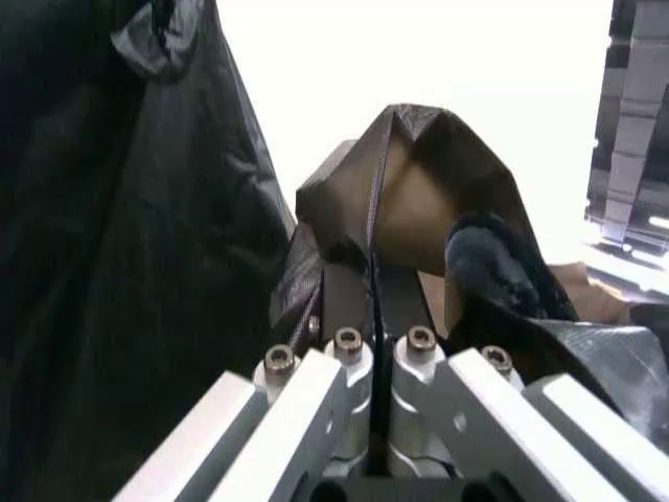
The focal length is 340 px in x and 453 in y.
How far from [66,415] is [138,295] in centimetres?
5.8

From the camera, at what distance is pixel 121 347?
193 millimetres

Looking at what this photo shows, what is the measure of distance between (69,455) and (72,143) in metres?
0.129

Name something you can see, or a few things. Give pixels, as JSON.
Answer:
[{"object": "bag film", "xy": [418, 177]}]

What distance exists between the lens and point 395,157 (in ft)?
0.426

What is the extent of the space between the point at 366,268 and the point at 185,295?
5.58 inches

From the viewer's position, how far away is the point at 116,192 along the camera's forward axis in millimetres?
174

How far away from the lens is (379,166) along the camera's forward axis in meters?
0.125

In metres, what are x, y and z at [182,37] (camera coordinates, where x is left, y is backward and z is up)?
(0.084, -0.188, 0.092)

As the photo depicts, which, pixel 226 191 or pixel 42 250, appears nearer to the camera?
pixel 42 250

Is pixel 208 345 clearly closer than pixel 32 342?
No

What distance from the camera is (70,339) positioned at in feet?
0.565

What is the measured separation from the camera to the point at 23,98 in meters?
0.136

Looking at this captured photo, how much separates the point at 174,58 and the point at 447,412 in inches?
7.46

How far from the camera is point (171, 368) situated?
0.715 ft

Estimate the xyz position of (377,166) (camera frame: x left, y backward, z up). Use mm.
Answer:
(-17, -126, 25)

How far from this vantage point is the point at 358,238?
12.5 cm
